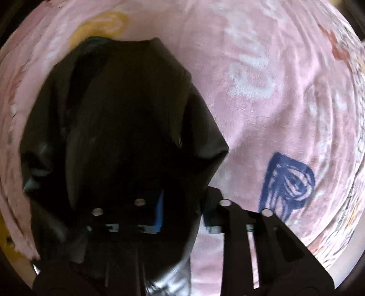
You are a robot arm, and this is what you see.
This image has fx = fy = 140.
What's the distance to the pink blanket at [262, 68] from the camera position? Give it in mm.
I'd estimate 142 millimetres.
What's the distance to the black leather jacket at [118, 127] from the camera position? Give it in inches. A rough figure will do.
Somewhere near 5 inches.
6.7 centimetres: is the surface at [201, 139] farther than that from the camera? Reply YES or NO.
YES
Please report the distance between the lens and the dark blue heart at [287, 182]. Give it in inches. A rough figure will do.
Roughly 6 inches from the viewpoint.
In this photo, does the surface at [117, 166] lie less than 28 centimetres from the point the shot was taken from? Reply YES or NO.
YES
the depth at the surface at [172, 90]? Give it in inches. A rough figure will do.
It's 5 inches away.
